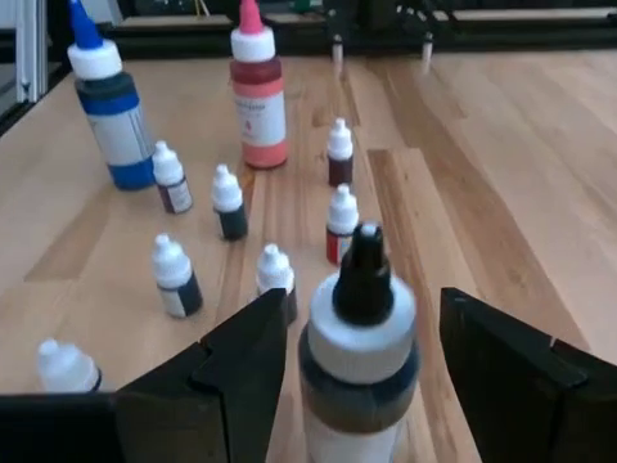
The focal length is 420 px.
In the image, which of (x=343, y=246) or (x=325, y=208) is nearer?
(x=343, y=246)

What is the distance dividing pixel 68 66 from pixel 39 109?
4.21 inches

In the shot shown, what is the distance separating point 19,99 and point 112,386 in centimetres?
36.8

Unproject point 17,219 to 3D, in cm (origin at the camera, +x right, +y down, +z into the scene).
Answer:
(-19.6, -0.8, 28.8)

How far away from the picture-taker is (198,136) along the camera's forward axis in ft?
1.195

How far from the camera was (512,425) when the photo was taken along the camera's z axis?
0.229 ft

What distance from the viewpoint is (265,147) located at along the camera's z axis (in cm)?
30.6

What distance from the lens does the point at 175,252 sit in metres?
0.199

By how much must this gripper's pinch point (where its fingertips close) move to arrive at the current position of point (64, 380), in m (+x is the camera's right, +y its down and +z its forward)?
(-0.106, 0.036, 0.049)

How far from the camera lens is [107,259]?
256mm

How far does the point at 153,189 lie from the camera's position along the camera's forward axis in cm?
30.7

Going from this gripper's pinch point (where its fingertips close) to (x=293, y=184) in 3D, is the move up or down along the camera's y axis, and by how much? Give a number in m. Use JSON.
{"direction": "up", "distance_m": 0.053}

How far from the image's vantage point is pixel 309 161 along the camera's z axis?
1.081 feet

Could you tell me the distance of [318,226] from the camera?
27.0 cm

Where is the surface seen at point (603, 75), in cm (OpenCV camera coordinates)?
(32.9, -17.4, 44.4)

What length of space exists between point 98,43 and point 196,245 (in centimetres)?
13.3

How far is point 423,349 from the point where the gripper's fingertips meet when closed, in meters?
0.108

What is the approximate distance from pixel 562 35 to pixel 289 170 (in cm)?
43.1

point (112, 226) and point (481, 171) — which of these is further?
point (481, 171)

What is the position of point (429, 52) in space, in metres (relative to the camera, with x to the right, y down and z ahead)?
(0.143, -0.210, 0.480)

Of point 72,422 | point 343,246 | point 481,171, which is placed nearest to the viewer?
point 72,422

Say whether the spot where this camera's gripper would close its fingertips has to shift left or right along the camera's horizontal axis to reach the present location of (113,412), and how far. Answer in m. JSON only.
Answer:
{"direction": "left", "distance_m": 0.032}

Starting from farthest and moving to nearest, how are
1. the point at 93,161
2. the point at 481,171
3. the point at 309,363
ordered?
the point at 93,161
the point at 481,171
the point at 309,363

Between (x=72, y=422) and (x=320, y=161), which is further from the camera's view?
(x=320, y=161)

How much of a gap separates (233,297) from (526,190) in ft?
0.716

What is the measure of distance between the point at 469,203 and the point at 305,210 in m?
0.114

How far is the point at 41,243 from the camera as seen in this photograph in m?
0.268
